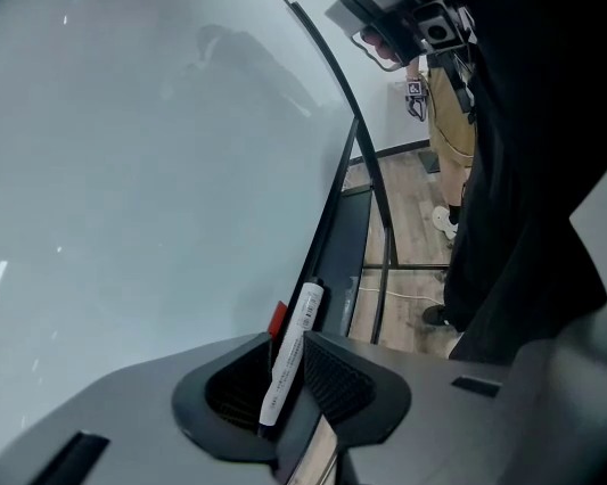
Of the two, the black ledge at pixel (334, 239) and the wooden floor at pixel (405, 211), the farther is the wooden floor.
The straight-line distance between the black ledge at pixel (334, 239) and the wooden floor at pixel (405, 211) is 1320mm.
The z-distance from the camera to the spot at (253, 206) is 110mm.
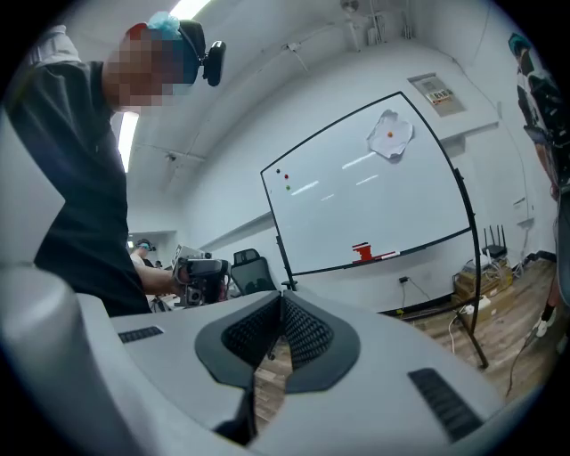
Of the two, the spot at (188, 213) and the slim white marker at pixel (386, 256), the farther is the spot at (188, 213).
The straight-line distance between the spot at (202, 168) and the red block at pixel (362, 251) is 2877mm.
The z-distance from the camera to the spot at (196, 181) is 2405mm.
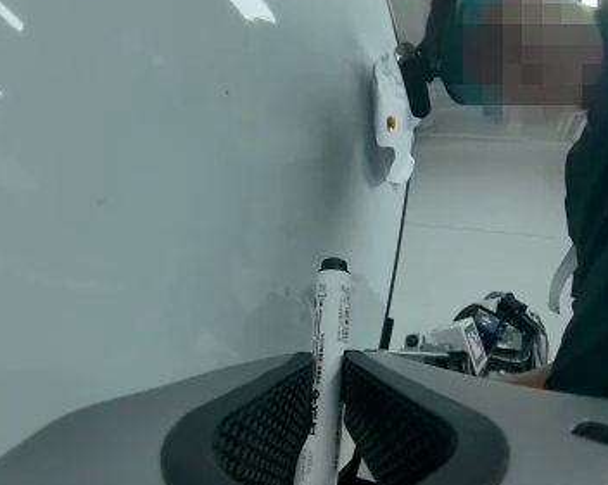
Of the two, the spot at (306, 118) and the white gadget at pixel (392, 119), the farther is the white gadget at pixel (392, 119).
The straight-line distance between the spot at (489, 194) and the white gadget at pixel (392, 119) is 2213mm.
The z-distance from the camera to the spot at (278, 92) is 171mm.
